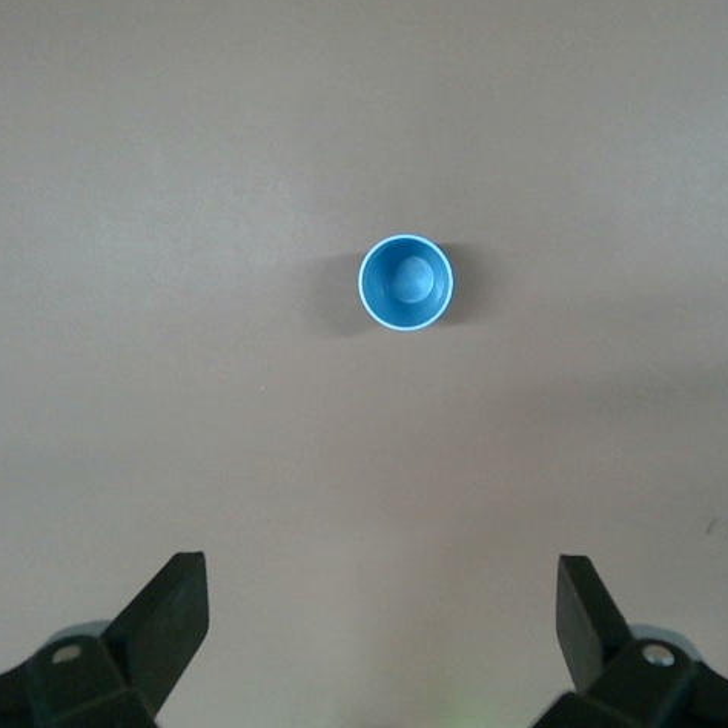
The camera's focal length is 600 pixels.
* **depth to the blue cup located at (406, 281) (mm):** 580
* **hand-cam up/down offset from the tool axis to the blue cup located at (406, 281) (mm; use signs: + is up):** +107
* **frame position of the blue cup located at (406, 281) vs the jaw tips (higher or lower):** higher
